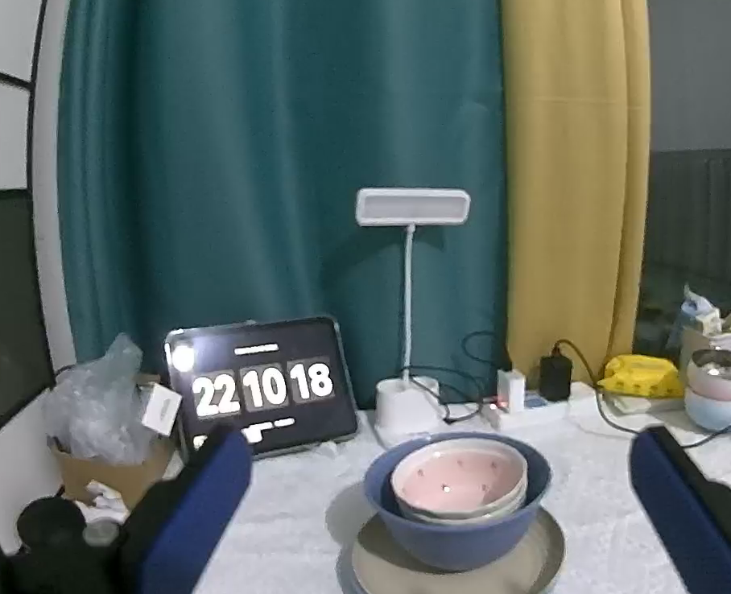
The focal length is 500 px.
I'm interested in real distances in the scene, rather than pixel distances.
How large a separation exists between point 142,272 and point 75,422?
27.9cm

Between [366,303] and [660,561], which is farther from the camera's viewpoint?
[366,303]

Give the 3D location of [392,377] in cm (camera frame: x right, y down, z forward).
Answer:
(4.0, 12.2, 74.0)

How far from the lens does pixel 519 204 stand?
2.266 ft

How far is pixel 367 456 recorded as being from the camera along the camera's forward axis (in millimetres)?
635

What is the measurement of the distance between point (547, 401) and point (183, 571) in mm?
718

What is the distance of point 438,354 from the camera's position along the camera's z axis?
0.746 m

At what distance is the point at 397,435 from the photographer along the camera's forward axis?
26.59 inches

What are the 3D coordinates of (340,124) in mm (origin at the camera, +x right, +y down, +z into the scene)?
(-39, -242, 666)

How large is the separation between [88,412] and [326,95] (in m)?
0.512

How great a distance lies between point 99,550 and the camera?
6.9 cm

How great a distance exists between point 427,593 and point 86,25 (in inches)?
29.43

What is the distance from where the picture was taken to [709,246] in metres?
1.223

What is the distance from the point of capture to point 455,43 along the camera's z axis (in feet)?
2.137

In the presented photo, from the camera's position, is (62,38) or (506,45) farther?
(506,45)

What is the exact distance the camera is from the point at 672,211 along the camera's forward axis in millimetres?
1211

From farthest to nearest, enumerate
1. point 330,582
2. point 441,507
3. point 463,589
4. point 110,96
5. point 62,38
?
point 110,96 → point 62,38 → point 441,507 → point 330,582 → point 463,589

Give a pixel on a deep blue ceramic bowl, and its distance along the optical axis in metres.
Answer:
(456, 513), 0.356 metres
